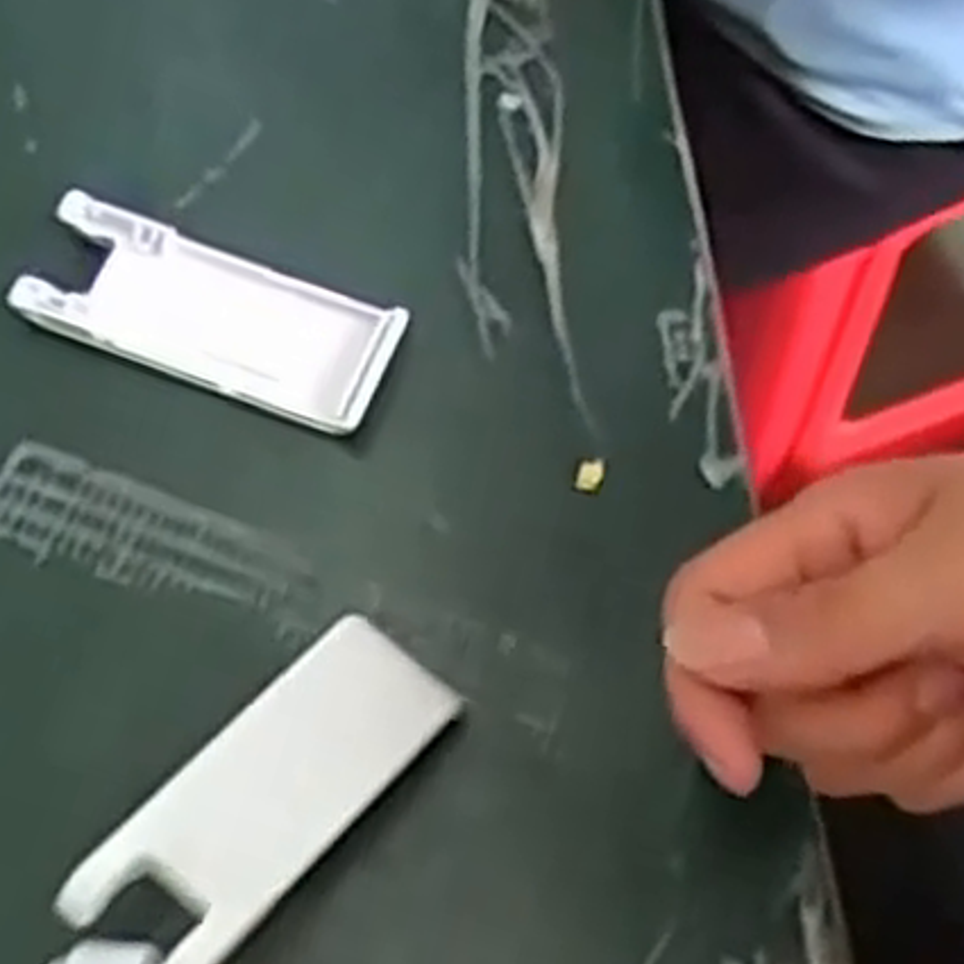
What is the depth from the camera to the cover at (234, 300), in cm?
45.4
